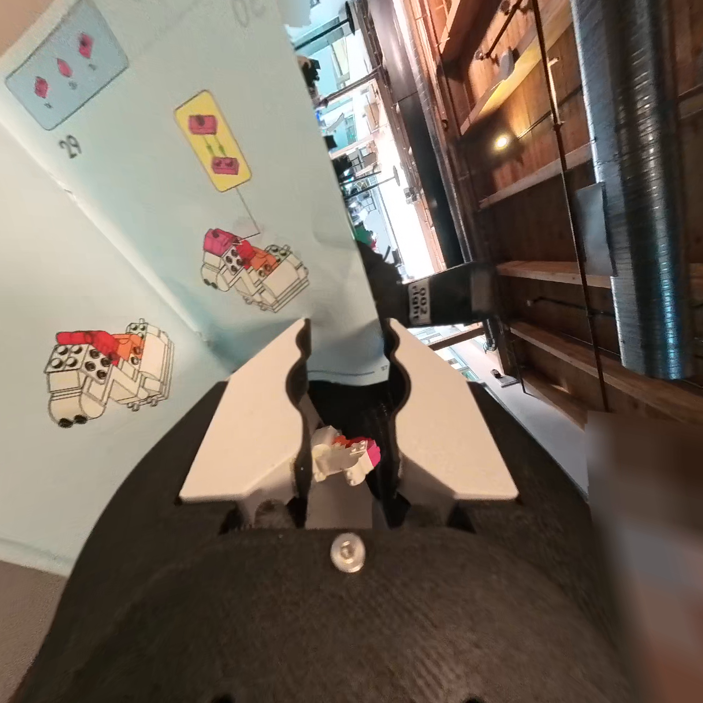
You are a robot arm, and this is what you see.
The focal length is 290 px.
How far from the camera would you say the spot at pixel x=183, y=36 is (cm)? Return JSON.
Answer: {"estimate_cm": 10.3}
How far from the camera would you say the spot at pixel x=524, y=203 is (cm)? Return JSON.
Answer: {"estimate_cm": 461.0}
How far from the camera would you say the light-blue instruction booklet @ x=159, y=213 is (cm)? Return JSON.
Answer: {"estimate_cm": 14.2}
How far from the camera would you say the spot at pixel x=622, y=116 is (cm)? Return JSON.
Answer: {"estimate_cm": 178.4}
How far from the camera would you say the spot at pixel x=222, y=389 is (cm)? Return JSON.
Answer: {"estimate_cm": 9.0}
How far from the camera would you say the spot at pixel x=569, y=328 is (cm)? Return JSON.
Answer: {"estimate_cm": 467.8}
